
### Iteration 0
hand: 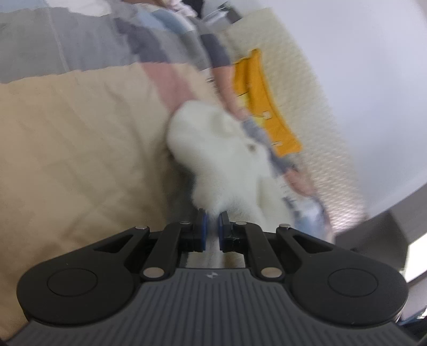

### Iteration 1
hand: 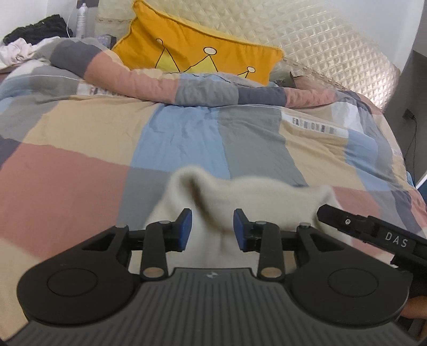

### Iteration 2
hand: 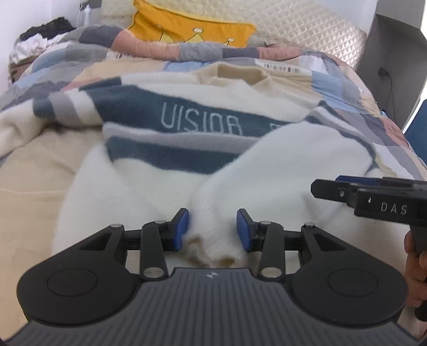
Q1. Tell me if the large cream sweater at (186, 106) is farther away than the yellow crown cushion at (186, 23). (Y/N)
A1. N

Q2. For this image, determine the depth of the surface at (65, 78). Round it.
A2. approximately 16 inches

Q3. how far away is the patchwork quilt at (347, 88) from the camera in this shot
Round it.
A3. approximately 28 inches

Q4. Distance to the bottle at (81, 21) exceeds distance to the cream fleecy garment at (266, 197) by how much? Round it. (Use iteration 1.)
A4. approximately 17 inches

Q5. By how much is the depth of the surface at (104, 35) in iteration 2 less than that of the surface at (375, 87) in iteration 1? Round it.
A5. 13 inches

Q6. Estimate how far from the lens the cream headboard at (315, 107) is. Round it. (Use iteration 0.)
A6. approximately 43 inches

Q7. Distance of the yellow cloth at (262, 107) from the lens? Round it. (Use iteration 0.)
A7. approximately 40 inches

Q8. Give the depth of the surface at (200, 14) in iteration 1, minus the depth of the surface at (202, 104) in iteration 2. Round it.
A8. 13 inches

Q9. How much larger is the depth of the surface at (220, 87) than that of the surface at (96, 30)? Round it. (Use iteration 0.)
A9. approximately 18 inches

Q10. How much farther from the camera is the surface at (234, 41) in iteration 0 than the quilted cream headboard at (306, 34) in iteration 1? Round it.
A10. 14 inches

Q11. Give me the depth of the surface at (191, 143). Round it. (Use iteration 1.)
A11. approximately 15 inches

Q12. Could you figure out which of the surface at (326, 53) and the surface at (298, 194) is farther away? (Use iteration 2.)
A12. the surface at (326, 53)

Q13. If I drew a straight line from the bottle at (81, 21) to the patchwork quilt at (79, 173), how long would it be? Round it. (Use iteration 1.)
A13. approximately 40 inches

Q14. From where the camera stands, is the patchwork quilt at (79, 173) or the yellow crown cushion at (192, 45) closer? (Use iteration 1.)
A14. the patchwork quilt

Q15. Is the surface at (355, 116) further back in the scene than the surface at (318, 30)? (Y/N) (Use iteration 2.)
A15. N

